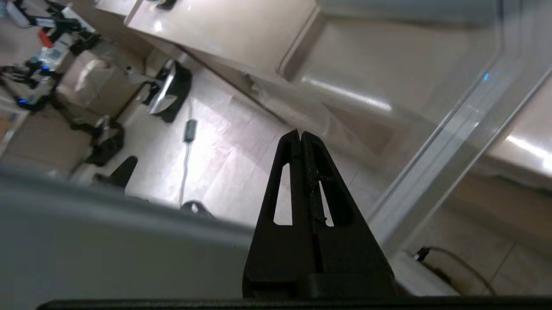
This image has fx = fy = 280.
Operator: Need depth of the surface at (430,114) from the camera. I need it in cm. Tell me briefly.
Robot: Its depth is about 38.2 centimeters.
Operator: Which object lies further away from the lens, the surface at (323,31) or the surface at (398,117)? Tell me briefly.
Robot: The surface at (323,31), it's more distant.
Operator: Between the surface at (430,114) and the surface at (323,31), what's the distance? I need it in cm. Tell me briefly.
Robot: Close to 29.1 centimeters.
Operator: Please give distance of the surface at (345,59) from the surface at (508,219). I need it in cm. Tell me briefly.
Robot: Straight line: 56.4 centimeters.
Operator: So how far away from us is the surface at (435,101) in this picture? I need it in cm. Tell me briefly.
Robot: 38.3 centimeters.
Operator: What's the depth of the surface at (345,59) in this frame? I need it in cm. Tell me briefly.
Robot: About 51.5 centimeters from the camera.
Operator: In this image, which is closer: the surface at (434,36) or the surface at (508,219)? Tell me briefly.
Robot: The surface at (434,36), it seems.
